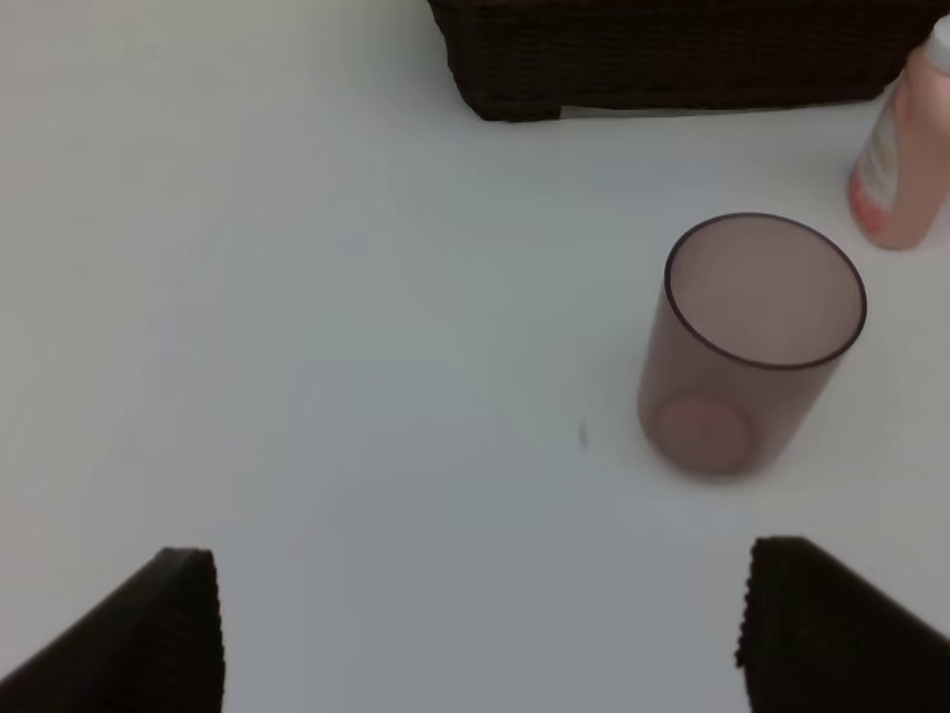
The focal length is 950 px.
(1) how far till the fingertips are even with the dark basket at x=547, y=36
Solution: 38.5 cm
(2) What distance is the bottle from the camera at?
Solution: 44.1 cm
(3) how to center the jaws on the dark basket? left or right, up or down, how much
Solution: 4.3 cm to the right and 3.0 cm up
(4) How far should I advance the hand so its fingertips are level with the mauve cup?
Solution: 24.2 cm
